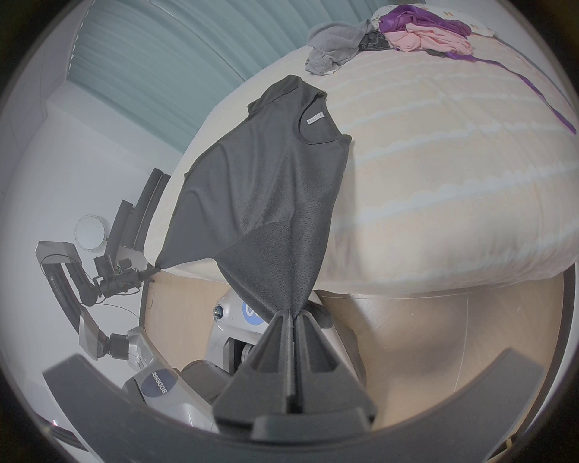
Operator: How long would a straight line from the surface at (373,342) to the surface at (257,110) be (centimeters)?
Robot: 78.0 cm
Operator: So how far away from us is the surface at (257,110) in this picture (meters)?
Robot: 0.369 m
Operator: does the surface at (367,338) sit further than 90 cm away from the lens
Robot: no
